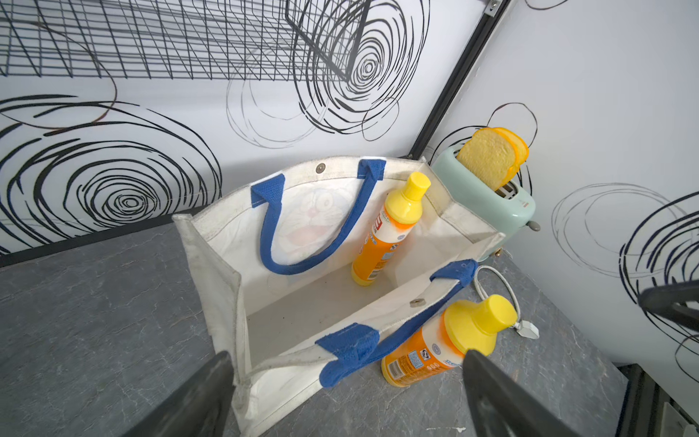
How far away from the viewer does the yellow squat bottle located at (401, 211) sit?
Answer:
0.323 meters
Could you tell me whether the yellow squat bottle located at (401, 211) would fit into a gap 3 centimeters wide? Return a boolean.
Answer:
false
